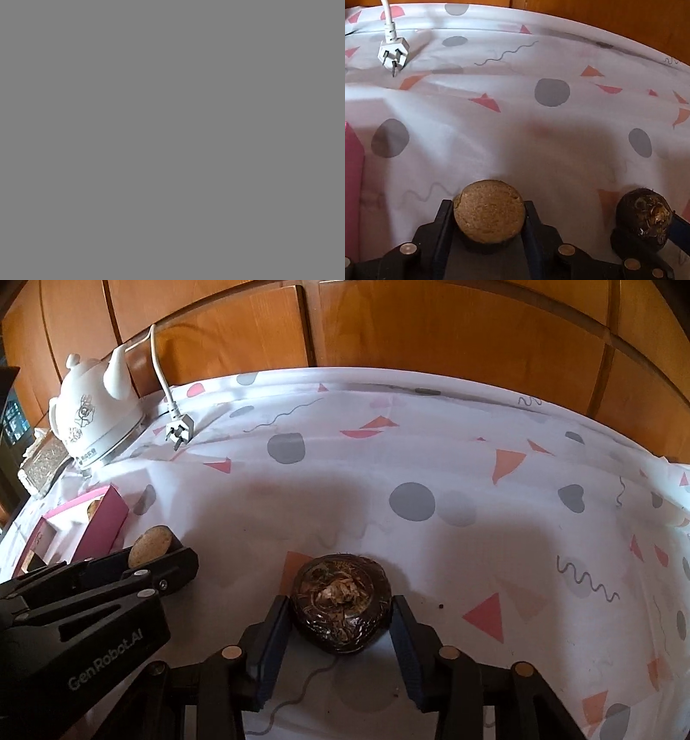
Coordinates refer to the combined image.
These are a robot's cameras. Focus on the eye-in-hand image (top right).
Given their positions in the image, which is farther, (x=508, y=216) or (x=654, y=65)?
(x=654, y=65)

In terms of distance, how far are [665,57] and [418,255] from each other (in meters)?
0.41

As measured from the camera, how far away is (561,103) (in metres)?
0.19

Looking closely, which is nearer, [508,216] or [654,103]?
[508,216]

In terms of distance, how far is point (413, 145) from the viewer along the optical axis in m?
0.14

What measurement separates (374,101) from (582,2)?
29.5 centimetres

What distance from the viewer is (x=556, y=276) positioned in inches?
2.69

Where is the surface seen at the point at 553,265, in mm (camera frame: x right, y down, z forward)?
(15, 46, 73)

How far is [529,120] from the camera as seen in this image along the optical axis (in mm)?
175

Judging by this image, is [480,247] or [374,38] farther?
[374,38]

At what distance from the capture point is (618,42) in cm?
29.5

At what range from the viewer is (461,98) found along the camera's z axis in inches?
6.65

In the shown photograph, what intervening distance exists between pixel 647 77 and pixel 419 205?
1.021 feet

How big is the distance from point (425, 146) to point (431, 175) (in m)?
0.02

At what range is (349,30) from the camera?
23.1cm

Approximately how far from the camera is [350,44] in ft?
0.72

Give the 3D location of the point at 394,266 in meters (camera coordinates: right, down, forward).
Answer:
(-0.041, 0.044, 0.059)
